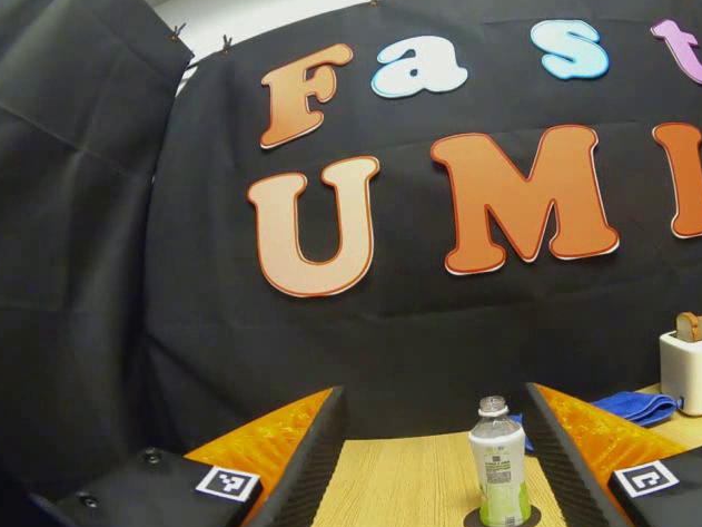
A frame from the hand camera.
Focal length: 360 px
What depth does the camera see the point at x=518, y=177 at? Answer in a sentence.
That's 0.616 meters.

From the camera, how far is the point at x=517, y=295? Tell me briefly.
Depth: 0.612 meters.

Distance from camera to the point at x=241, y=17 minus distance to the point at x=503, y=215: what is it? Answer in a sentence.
Depth difference is 0.450 meters.

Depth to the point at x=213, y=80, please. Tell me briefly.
About 0.909 meters from the camera.

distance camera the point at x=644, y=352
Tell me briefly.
About 0.539 meters from the camera.

